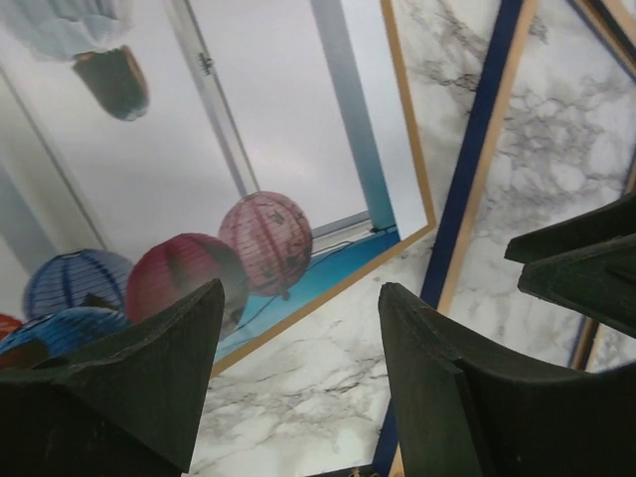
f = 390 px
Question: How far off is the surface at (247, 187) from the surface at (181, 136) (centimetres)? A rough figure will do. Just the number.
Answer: 4

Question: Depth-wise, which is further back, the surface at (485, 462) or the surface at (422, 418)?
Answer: surface at (422, 418)

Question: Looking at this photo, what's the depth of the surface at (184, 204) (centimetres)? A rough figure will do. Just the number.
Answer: 19

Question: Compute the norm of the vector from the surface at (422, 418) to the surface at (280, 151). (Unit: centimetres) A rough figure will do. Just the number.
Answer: 16

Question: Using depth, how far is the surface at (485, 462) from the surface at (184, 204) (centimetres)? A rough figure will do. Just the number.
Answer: 16

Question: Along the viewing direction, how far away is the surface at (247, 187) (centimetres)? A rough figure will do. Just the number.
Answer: 20

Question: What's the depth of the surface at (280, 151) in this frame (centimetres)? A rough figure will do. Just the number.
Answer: 21

